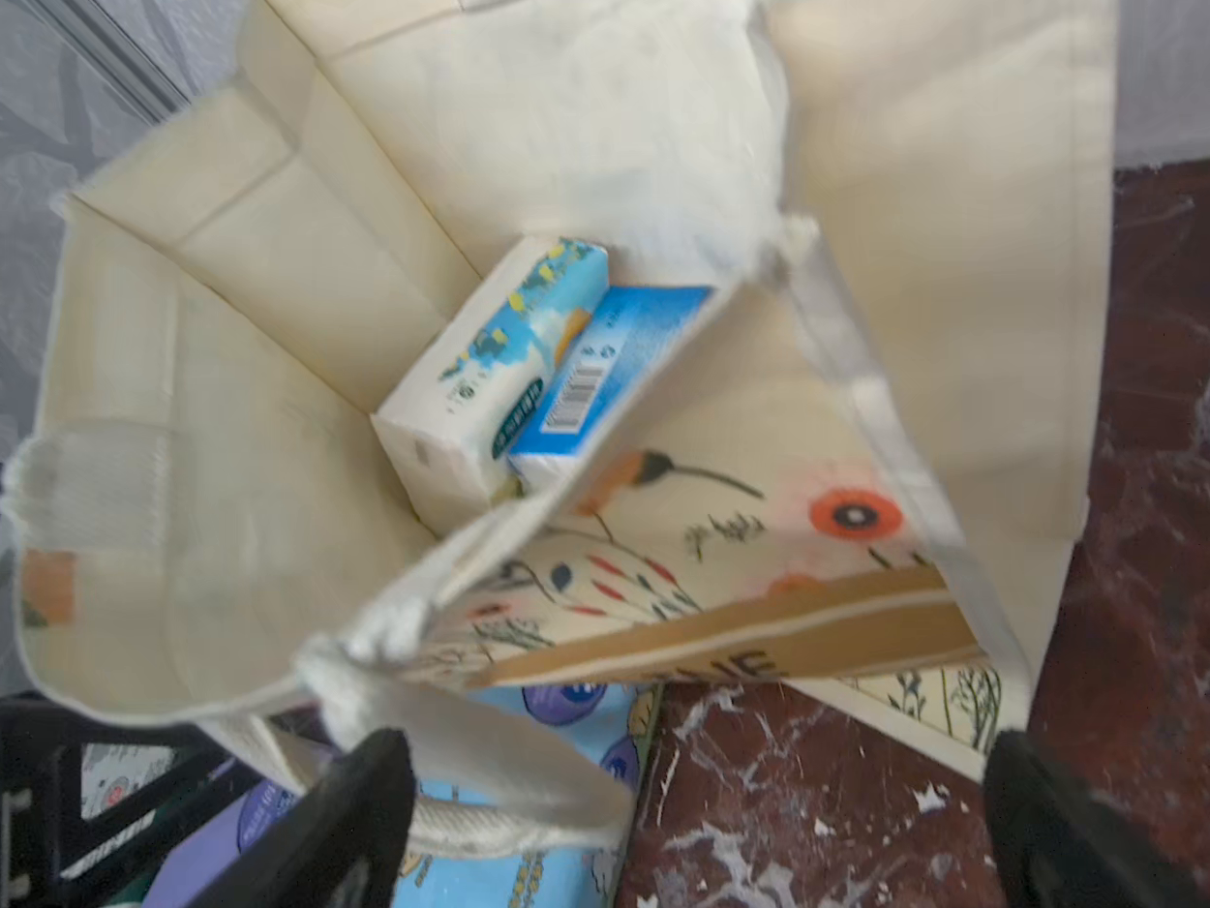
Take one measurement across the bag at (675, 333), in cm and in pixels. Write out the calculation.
Actual span ≈ 32.1 cm
Edges: (51, 333), (1102, 333)
Span in the image = 1102 - 51 = 1051 px
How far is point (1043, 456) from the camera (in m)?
0.26
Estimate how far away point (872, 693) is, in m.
0.32
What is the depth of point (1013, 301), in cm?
19.0
